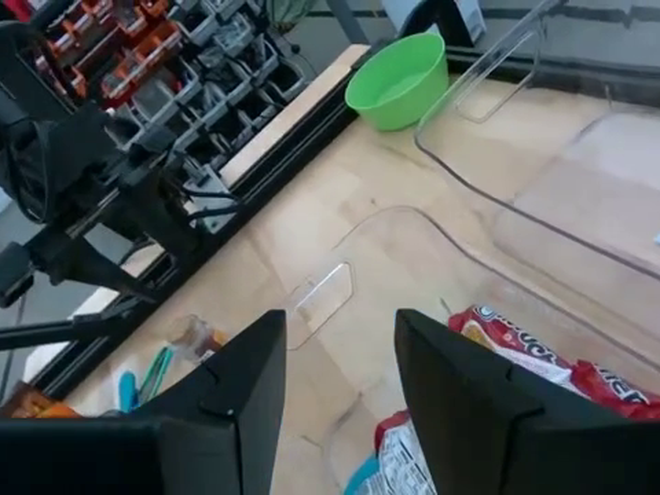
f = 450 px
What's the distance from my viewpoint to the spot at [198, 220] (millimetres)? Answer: 569 mm.
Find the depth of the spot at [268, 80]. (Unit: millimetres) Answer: 2115 mm.
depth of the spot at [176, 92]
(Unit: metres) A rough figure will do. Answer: 1.96 m.
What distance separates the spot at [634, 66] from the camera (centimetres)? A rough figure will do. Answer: 35 cm.
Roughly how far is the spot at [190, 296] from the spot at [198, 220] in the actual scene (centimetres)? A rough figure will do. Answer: 10 cm.
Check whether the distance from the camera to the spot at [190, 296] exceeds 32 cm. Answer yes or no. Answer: Yes.
